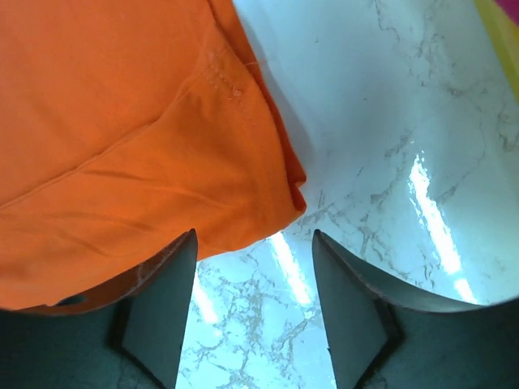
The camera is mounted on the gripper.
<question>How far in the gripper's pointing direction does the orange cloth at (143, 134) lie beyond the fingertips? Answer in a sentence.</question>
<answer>In the gripper's forward direction, the gap from the tips to the orange cloth at (143, 134) measures 8.3 cm.</answer>
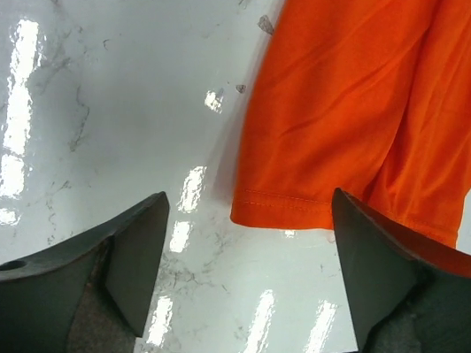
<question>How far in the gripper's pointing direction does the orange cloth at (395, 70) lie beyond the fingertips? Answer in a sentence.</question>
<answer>In the gripper's forward direction, the gap from the tips to the orange cloth at (395, 70) measures 8.7 cm.</answer>
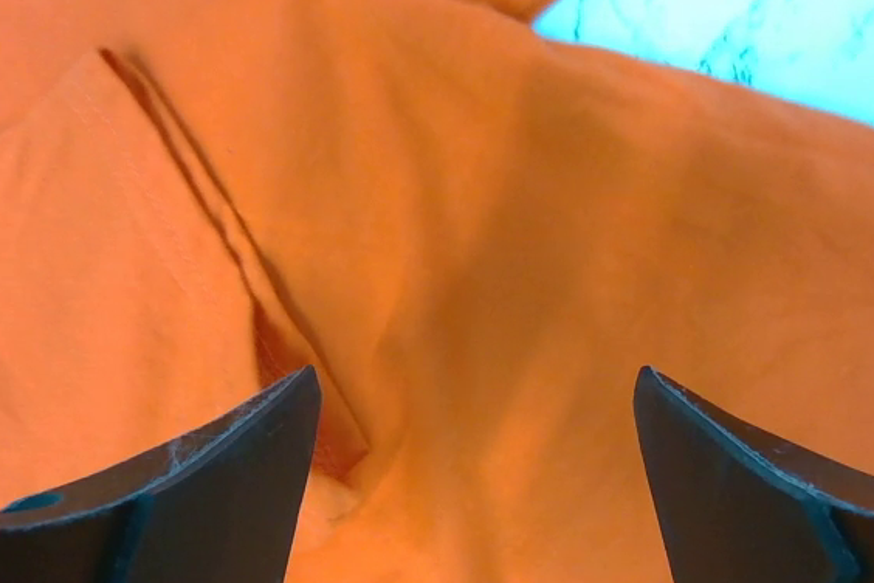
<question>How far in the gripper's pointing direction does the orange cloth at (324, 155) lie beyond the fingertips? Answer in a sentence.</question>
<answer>In the gripper's forward direction, the gap from the tips to the orange cloth at (324, 155) measures 6.6 cm.</answer>
